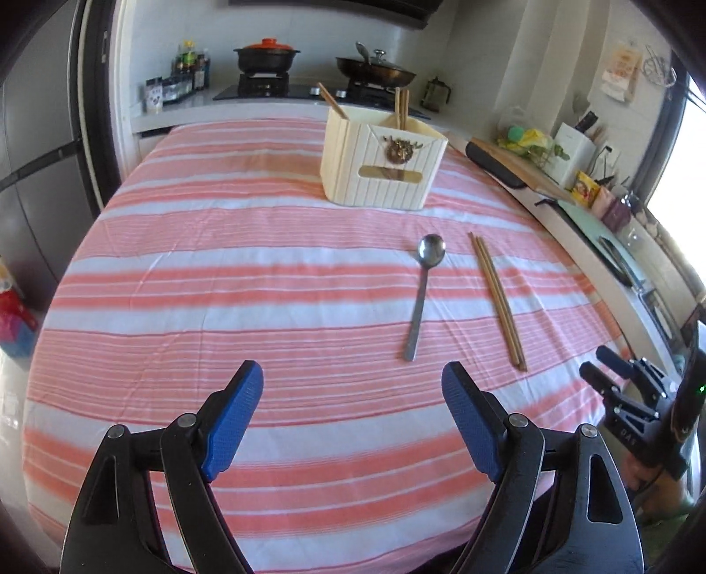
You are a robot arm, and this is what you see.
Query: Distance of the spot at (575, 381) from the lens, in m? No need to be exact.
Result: 0.24 m
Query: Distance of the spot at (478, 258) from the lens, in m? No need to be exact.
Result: 0.36 m
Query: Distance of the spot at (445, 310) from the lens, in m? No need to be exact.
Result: 0.28 m
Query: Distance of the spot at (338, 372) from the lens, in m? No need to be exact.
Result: 0.21 m
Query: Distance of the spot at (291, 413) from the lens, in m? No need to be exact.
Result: 0.18 m
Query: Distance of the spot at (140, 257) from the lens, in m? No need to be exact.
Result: 0.24 m
